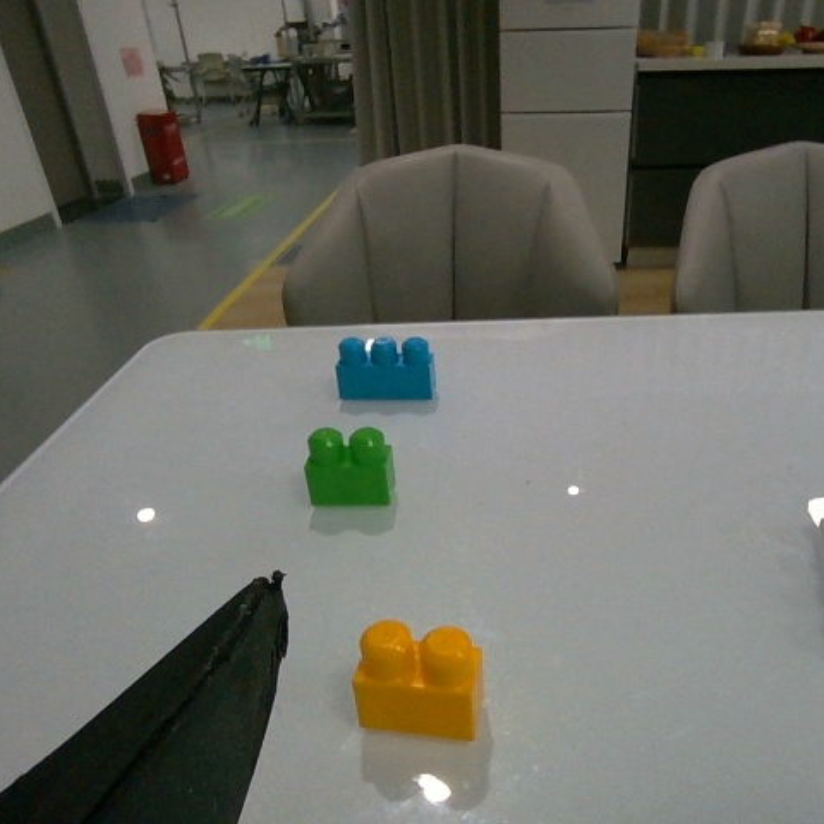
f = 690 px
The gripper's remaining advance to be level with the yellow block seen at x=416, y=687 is 6.2 in.
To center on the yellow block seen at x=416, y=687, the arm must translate left.
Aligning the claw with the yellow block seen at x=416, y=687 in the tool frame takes 1.7 in to the left and 8.8 in down.
